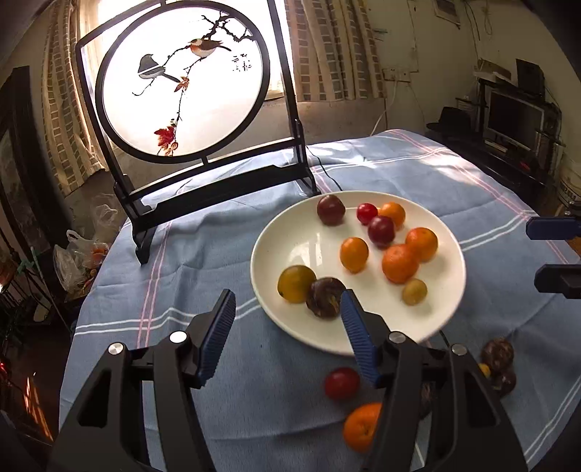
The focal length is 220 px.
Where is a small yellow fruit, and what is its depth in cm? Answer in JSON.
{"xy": [414, 291], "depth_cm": 19.2}
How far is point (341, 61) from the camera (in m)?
0.694
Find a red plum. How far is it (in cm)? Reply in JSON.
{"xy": [341, 383], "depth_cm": 14.7}
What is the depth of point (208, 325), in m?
0.086
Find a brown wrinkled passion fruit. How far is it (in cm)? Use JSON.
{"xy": [325, 298], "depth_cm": 20.0}
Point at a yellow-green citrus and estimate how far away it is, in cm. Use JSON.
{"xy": [296, 283], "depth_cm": 21.8}
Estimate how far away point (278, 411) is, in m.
0.150
